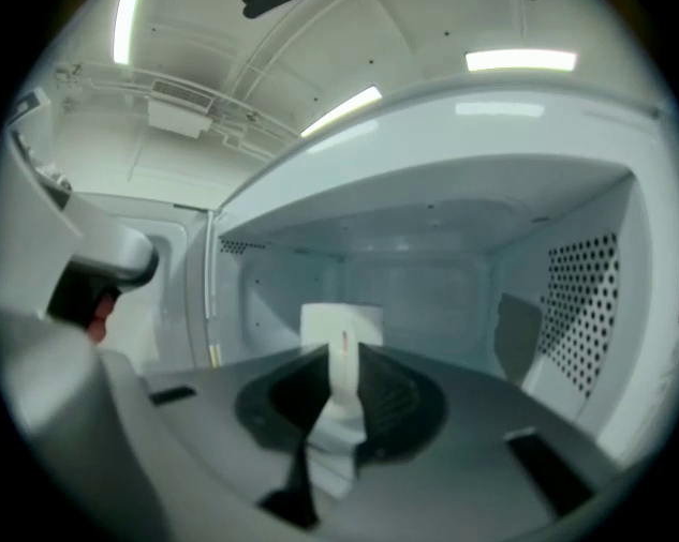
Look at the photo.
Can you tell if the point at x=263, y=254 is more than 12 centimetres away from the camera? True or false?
true
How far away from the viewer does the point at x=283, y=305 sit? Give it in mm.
approx. 258 millimetres
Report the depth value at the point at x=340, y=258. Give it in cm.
approx. 36.1 centimetres
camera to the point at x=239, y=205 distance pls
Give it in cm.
approx. 11.8 centimetres
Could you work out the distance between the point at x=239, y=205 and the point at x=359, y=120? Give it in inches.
approx. 4.5 inches
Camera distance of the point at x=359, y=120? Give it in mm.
approx. 50 millimetres
